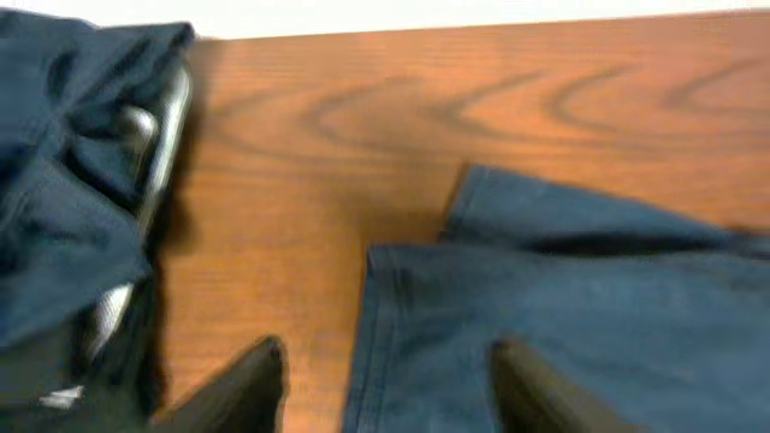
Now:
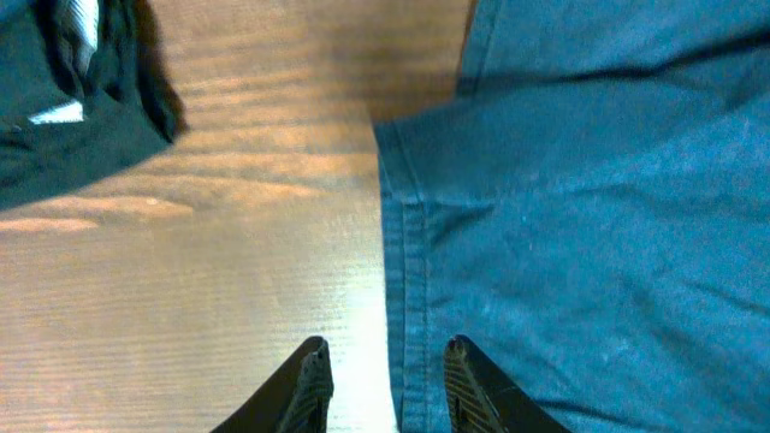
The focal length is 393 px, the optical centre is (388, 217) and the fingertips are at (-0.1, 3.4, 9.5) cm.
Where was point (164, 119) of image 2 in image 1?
[151, 399]
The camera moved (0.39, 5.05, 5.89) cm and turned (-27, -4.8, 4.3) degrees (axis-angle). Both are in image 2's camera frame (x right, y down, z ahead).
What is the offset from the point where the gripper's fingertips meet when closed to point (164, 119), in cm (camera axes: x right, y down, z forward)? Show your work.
In image 1: (151, 399)
Lens distortion: small
With the camera's turn undone = (151, 399) rotated by (27, 4.8, -4.3) degrees = (220, 213)
Shift in y = 213 − 119 = 94 px
Pixels from centre = 213 − 217 = -4 px
Depth = (focal length × move down − pixels from centre × move ahead) / shift = (393 × 5.05 − (-4) × 5.89) / 94 = (1984.65 − (-23.56)) / 94 = 2008.21 / 94 = 21.4 cm
Right of the camera ≈ -12.4 cm
Down from the camera ≈ -5.4 cm
Offset = (right, down, depth) − fingertips = (-12.4, -5.4, 21.4) − (-0.1, 3.4, 9.5) = (-12.3, -8.8, 11.9) cm
If I closed now, would that point be between the fingertips? no
